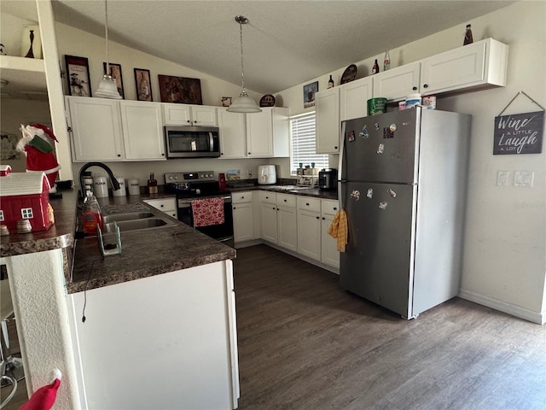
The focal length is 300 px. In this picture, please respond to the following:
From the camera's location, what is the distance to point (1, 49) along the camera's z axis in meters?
2.85

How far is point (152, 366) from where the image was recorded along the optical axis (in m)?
1.22

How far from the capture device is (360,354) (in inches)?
76.0

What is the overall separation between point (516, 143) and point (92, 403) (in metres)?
3.00

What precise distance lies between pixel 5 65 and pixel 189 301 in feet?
9.90

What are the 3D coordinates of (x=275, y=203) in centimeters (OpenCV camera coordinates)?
(4, -2, 404)

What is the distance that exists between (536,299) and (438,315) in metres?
0.68

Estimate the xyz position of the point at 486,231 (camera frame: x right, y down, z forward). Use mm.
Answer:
(1791, 218, 2484)

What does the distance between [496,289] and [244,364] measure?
6.99ft

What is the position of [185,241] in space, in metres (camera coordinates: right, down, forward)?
(-0.44, 0.18, 1.47)

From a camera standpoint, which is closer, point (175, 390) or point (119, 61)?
point (175, 390)

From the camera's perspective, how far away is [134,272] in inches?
43.2

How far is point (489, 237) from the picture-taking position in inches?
97.5

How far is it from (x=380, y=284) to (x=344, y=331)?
53 centimetres

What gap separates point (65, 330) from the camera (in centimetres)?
97

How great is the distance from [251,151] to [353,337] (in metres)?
3.05

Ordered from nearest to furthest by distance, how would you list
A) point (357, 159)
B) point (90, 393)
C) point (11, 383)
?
point (90, 393), point (11, 383), point (357, 159)

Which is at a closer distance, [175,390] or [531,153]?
[175,390]

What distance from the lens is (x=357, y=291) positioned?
105 inches

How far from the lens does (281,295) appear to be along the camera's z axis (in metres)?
2.80

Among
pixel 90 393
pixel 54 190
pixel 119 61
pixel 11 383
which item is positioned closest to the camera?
pixel 90 393

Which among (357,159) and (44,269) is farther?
(357,159)

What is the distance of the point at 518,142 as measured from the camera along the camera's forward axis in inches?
87.2
